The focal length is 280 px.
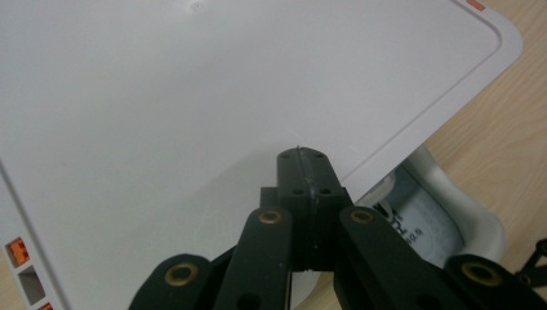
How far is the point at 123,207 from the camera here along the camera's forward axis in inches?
4.55

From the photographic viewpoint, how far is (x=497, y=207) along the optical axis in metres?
0.282

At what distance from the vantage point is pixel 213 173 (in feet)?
0.404

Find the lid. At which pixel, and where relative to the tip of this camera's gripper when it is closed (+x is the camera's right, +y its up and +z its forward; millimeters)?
(194,97), offset (-49, 36, 24)

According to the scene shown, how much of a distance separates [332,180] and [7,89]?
162 mm

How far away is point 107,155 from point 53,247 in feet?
0.134

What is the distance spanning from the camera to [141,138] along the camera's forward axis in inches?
5.05

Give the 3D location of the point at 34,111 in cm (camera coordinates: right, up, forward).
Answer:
(-11.4, 2.1, 13.2)

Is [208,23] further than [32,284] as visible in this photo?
Yes

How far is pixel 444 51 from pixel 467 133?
0.218m

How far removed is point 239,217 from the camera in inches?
4.58

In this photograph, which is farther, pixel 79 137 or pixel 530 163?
pixel 530 163

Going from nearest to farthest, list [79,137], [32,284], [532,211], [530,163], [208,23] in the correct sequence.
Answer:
[32,284]
[79,137]
[208,23]
[532,211]
[530,163]

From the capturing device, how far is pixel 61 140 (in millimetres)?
126

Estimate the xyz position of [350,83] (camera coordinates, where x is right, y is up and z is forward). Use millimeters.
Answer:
(38, 36, 140)

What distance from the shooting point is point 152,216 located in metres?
0.115

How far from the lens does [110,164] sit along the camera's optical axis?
0.123 meters
